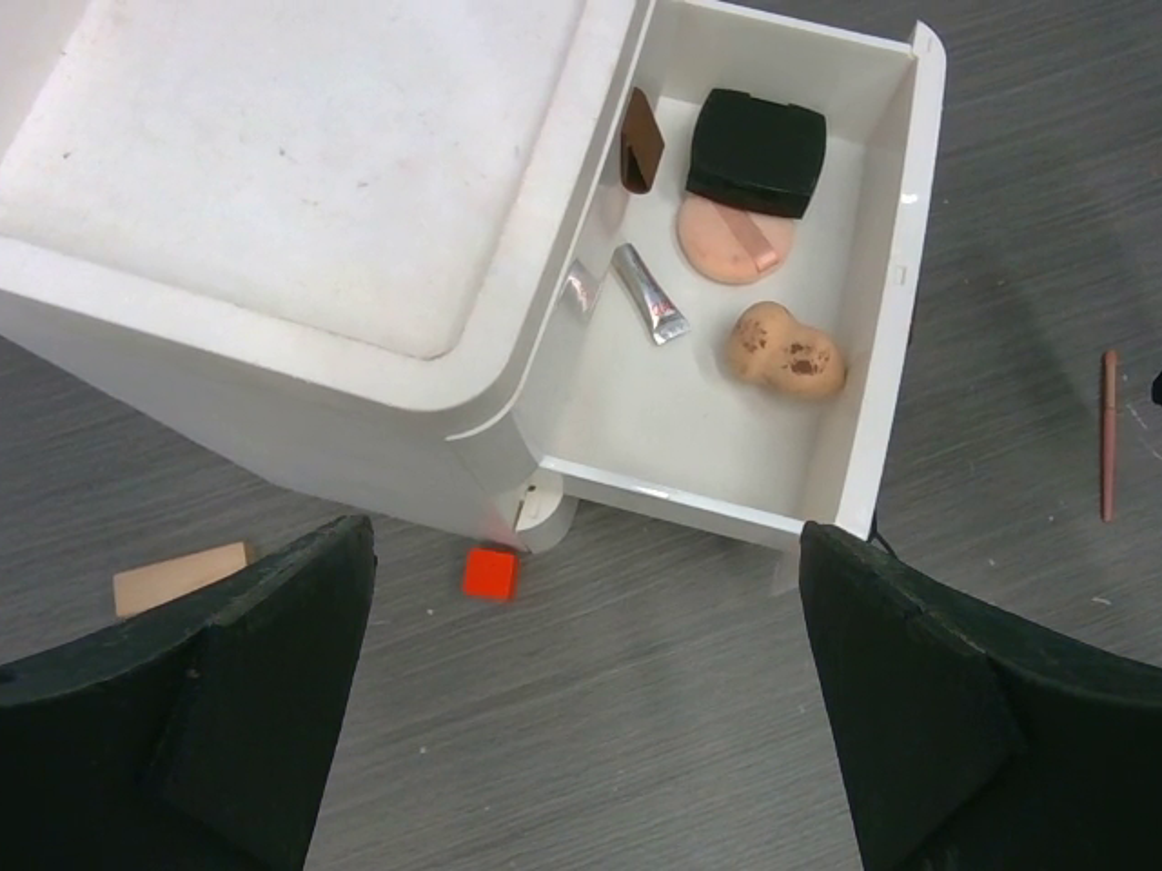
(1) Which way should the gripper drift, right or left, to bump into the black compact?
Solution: right
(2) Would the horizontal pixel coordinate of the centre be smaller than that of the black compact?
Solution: yes
